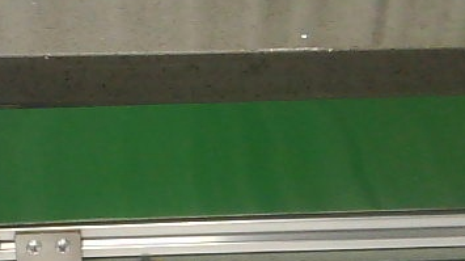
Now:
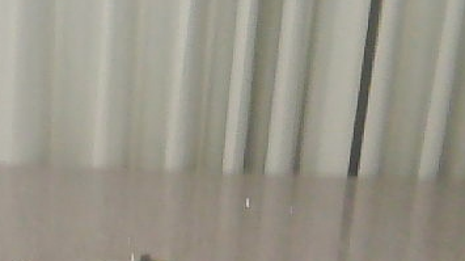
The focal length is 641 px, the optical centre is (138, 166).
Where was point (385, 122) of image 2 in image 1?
out of view
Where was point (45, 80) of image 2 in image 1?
out of view
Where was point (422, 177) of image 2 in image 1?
out of view
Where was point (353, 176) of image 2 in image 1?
out of view
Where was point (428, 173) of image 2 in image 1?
out of view
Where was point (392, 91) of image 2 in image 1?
out of view
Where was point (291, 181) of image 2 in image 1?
out of view
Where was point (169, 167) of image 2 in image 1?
out of view
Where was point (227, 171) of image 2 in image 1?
out of view
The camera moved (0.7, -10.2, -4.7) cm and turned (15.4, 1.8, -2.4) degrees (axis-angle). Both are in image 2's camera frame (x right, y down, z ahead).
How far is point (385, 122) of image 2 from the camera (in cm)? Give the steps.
Match in image 1: out of view, so can't triangulate
Depth ≈ 125.2 cm
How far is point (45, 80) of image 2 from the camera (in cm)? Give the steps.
Match in image 1: out of view, so can't triangulate
Depth ≈ 117.8 cm
